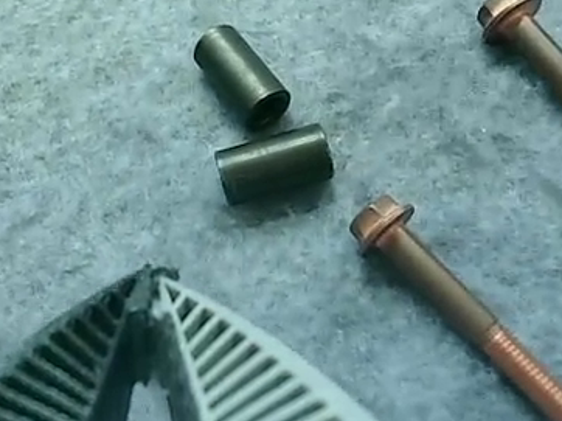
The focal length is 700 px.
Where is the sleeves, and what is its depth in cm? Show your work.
Location: (242, 75)
Edges: (203, 33), (276, 120)
Size in pixels = √((276 - 203)² + (120 - 33)²) = 114 px
True size ≈ 3.9 cm
Depth = focal length × true size / size in pixels = 700 × 3.9 / 114 = 23.9 cm
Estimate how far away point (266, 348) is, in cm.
10.8
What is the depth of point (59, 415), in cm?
9.5
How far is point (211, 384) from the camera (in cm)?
10.2
